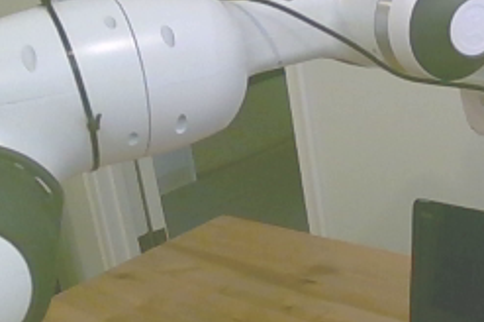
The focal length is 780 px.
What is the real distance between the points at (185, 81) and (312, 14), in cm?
21.2
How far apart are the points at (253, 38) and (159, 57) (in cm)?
15.9
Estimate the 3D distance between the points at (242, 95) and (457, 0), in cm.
18.4
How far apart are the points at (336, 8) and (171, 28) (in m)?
0.226
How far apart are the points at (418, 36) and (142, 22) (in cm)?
21.7
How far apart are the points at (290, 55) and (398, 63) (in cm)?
9.2
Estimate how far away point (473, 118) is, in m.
0.802
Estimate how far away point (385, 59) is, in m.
0.652
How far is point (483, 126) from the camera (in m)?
0.797
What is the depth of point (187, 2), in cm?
49.6
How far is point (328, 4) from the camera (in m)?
0.676
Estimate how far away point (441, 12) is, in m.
0.587
